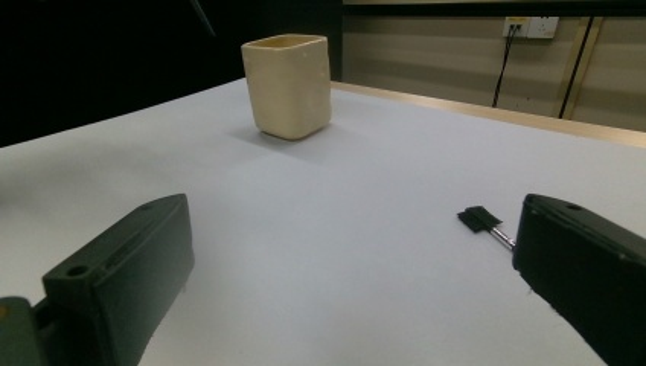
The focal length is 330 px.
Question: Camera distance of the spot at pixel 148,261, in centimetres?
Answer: 6.9 centimetres

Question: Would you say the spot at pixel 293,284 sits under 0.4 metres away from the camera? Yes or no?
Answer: yes

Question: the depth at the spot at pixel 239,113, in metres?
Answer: 0.516 metres

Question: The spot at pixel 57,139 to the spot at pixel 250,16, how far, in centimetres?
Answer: 69.7 centimetres

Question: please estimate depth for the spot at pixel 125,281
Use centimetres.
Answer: 6.2 centimetres

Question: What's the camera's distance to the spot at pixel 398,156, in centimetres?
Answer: 35.6 centimetres

